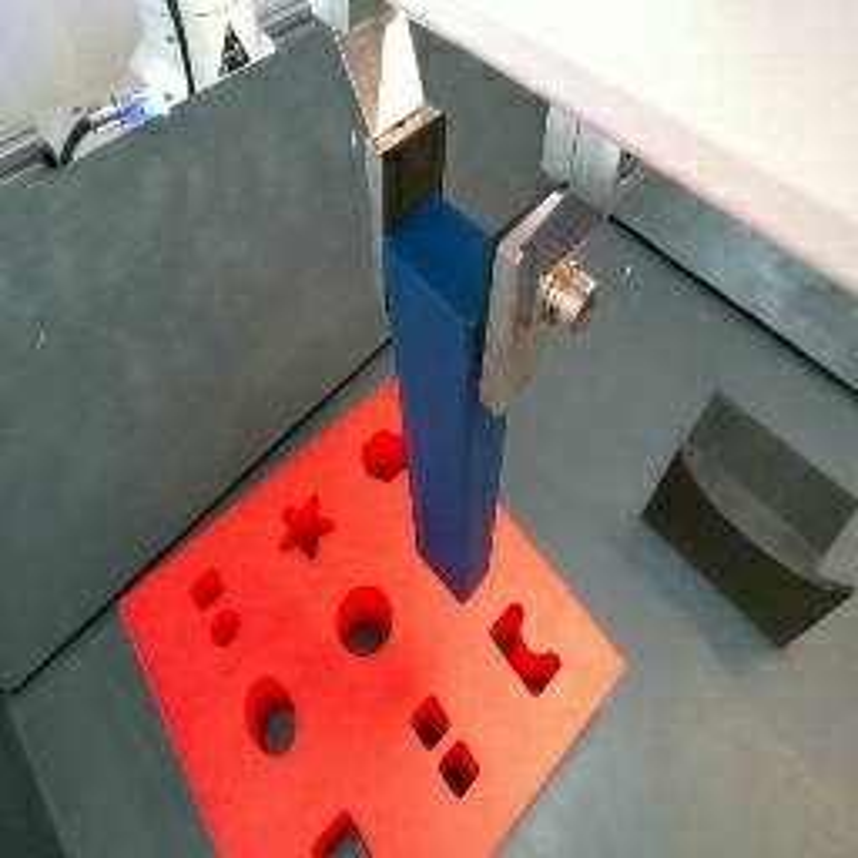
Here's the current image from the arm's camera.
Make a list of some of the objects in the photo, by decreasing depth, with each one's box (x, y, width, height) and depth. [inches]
- black curved block: [644, 395, 214, 252], 16.6 in
- red board with holes: [124, 385, 499, 473], 12.2 in

